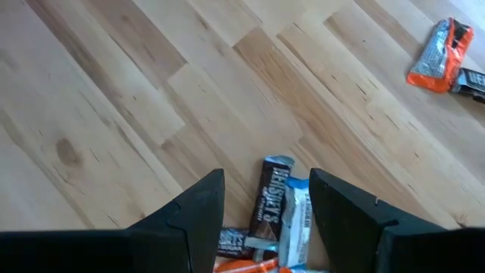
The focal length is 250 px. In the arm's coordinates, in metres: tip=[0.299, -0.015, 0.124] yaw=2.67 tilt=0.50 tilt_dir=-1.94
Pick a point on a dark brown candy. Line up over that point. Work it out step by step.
Dark brown candy: pixel (269, 201)
Where the gripper would land: (266, 174)
Offset right in the picture: about 0.003 m
Offset up in the picture: about -0.025 m
Picture right, in the arm's axes = (cos(yaw), sin(yaw)) = (cos(2.67), sin(2.67)) = (-0.891, 0.454)
Picture up, in the arm's axes = (-sin(yaw), cos(yaw)) = (-0.454, -0.891)
Move = offset right * picture right + offset up * picture up = 0.003 * (-0.891, 0.454) + (-0.025) * (-0.454, -0.891) = (0.009, 0.024) m
Target = tip + move = (0.299, -0.015) + (0.009, 0.024) = (0.308, 0.009) m
Length of the move = sqrt(0.009^2 + 0.024^2) = 0.026 m
Lined up already (within 0.02 m)? 0.026 >= 0.02, so no
